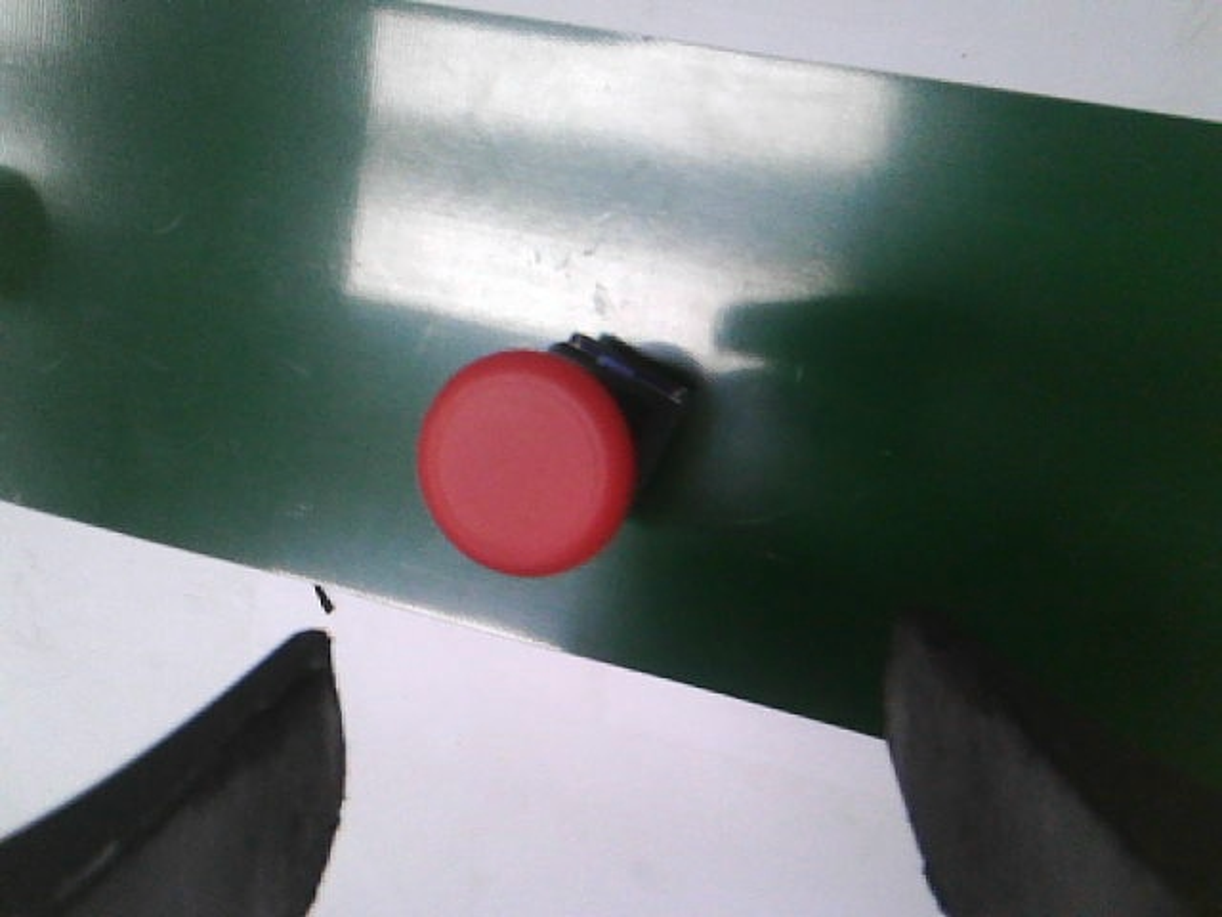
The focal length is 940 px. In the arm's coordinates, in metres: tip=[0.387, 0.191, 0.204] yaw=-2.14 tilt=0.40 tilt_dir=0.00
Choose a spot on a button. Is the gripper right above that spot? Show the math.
Button: pixel (524, 457)
Spot straight below the gripper: (729, 557)
Offset right in the picture ≈ -0.027 m
Offset up in the picture ≈ 0.028 m
Picture right, in the arm's axes = (cos(yaw), sin(yaw)) = (cos(-2.14), sin(-2.14)) = (-0.539, -0.842)
Picture up, in the arm's axes = (-sin(yaw), cos(yaw)) = (0.842, -0.539)
Move = offset right · picture right + offset up · picture up = -0.027 · (-0.539, -0.842) + 0.028 · (0.842, -0.539) = (0.038, 0.008) m
Goal = tip + move = (0.387, 0.191) + (0.038, 0.008) = (0.425, 0.199) m
Distance to move = √(0.038² + 0.008²) = 0.039 m
Lined up (within 0.02 m)? 0.039 ≥ 0.02, so no
